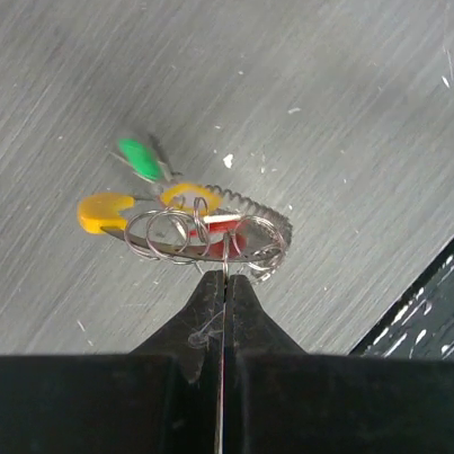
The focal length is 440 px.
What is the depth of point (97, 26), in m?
0.33
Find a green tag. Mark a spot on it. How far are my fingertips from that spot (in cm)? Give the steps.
Where the fingertips would meet: at (220, 281), depth ≈ 14.9 cm
Green tag: at (141, 158), depth ≈ 34.6 cm
Ahead = object depth − fingertip depth = 34.6 − 14.9 = 19.7 cm
Right of the fingertips ≈ -6.5 cm
Down from the fingertips ≈ -7.4 cm
Distance = √(ahead² + right² + down²) = √(19.7² + (-6.5)² + (-7.4)²) = 22.0 cm
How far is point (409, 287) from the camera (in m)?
0.38
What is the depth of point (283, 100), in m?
0.34
